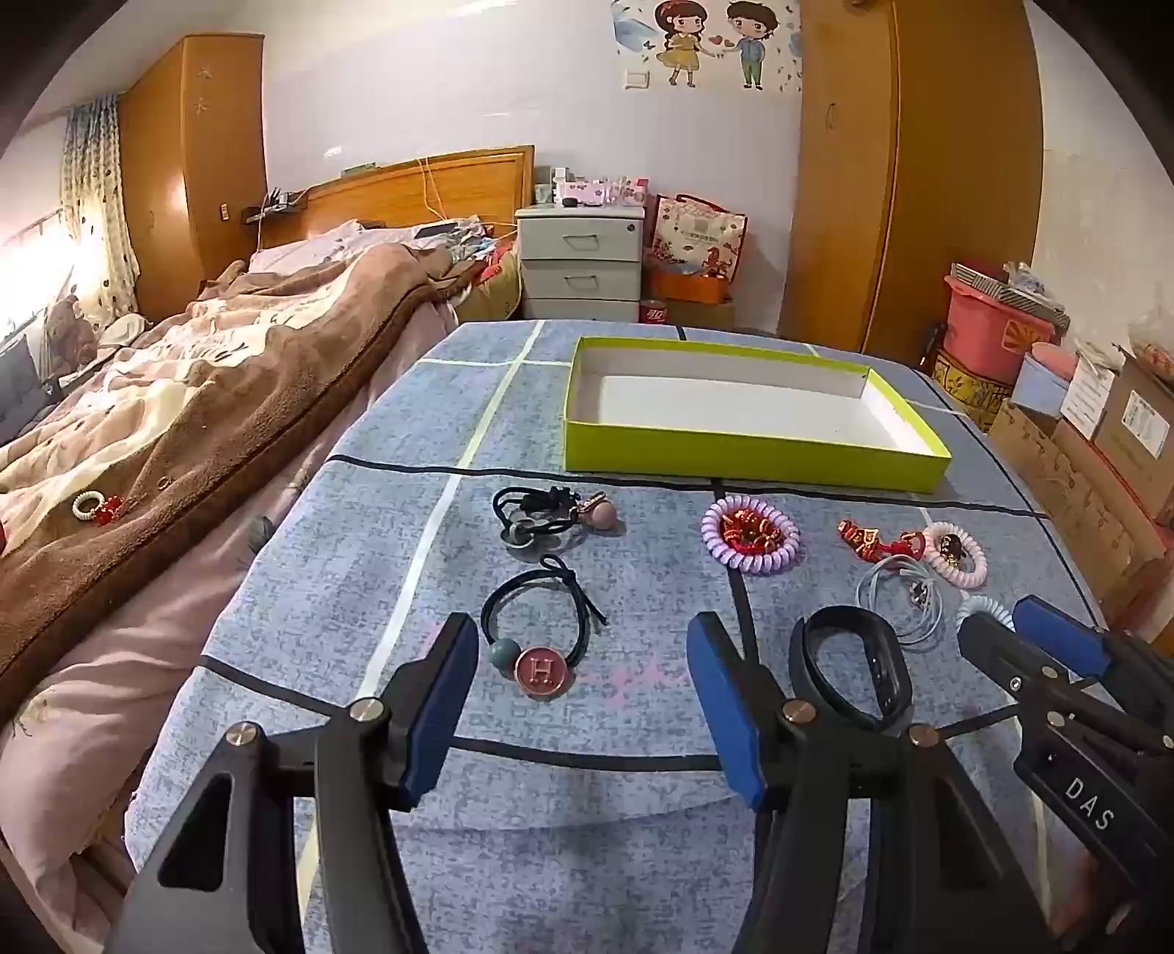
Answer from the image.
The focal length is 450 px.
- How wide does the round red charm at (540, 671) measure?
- 2.1 centimetres
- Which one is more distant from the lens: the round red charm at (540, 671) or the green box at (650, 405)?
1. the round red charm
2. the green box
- 2
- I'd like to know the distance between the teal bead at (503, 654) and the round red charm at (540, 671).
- 1.6 centimetres
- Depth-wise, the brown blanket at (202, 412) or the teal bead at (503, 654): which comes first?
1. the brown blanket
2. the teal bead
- 2
